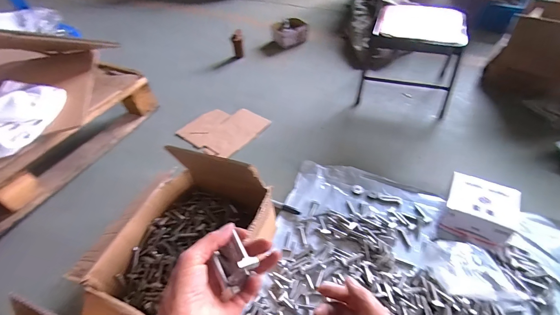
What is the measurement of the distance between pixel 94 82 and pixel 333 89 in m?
0.913

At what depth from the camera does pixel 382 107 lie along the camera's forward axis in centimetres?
113.0

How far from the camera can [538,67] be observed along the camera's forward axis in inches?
40.88

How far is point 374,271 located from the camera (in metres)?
0.684

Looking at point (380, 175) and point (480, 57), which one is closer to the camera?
point (380, 175)

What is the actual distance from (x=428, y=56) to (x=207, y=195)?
3.575 feet

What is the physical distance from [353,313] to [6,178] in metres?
0.985

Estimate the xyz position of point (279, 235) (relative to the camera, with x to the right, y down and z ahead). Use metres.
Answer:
(-0.001, 0.207, 0.781)

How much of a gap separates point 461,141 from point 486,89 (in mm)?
367

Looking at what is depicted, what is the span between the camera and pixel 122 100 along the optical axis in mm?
1107

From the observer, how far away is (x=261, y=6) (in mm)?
2347

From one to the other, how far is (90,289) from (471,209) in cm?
84.1

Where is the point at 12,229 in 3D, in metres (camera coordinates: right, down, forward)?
(-0.795, 0.215, 0.871)

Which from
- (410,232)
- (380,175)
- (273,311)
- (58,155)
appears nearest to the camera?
(273,311)

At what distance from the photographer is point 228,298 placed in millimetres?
302

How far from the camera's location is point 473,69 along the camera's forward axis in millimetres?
1270

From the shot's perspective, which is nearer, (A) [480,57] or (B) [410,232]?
(B) [410,232]

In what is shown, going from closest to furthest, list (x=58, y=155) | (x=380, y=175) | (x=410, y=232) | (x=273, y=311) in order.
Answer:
(x=273, y=311)
(x=410, y=232)
(x=380, y=175)
(x=58, y=155)

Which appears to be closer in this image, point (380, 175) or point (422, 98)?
point (380, 175)

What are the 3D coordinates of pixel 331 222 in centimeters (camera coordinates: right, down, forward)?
(13.9, 17.4, 78.8)

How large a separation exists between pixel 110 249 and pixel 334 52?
124.6cm

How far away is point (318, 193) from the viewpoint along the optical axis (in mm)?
869

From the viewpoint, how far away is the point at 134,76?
3.633 ft
